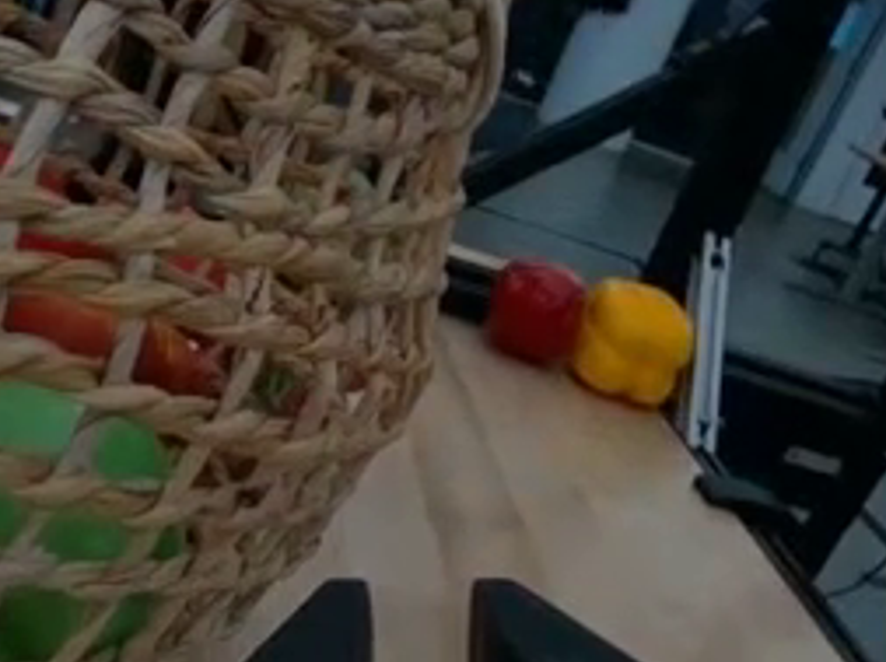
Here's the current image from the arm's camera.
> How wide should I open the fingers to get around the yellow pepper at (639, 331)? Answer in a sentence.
The span of the yellow pepper at (639, 331) from edge to edge is 6.6 cm.
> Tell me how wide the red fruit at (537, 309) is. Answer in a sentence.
The red fruit at (537, 309) has a width of 5.6 cm.
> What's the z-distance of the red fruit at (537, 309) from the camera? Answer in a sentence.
The distance from the camera to the red fruit at (537, 309) is 69.9 cm.
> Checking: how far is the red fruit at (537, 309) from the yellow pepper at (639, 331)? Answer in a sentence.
A string stretched from the red fruit at (537, 309) to the yellow pepper at (639, 331) would measure 6.3 cm.
